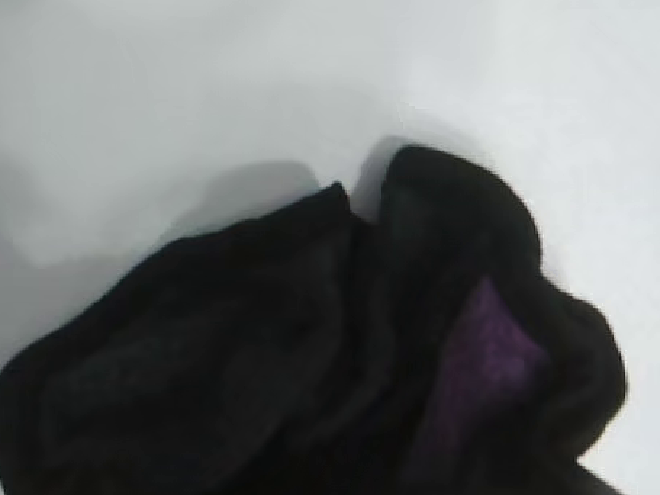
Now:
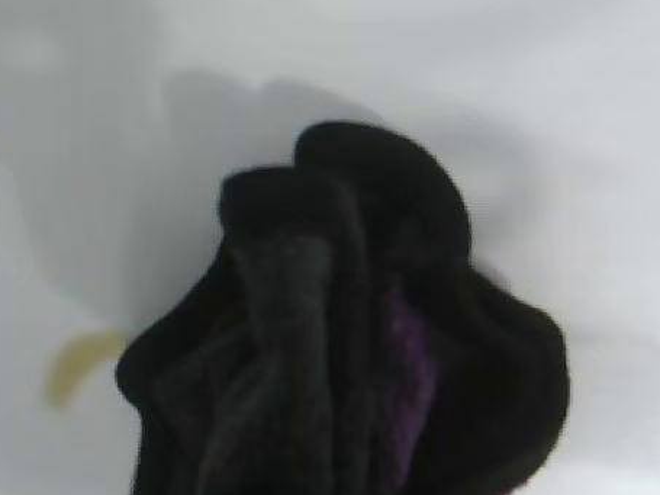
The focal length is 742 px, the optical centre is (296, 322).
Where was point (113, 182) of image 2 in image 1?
out of view
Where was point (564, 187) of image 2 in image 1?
out of view
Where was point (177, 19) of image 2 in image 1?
out of view
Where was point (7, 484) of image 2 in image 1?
out of view
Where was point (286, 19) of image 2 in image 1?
out of view
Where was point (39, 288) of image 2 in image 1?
out of view
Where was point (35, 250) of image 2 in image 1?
out of view
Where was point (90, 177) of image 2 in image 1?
out of view
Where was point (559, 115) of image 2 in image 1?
out of view
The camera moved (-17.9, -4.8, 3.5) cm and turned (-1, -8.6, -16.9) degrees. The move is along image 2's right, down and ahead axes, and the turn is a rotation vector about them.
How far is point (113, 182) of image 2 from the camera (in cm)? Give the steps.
Match in image 1: out of view, so can't triangulate
Depth: about 13.0 cm
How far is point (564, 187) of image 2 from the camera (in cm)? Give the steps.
Match in image 1: out of view, so can't triangulate
Depth: about 12.3 cm
